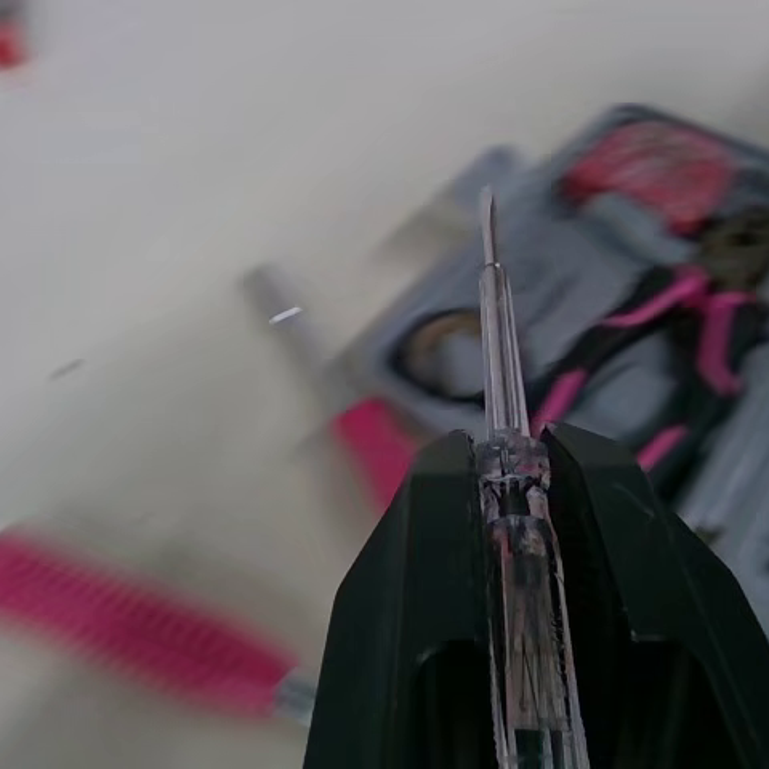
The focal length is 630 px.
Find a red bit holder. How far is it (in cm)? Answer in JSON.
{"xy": [675, 169], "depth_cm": 26.8}
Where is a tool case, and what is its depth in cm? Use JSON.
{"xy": [571, 260], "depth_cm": 24.6}
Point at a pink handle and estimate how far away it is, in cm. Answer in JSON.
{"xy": [116, 620], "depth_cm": 17.2}
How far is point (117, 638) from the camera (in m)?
0.170
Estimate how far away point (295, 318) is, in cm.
23.6
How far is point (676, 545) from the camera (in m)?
0.067
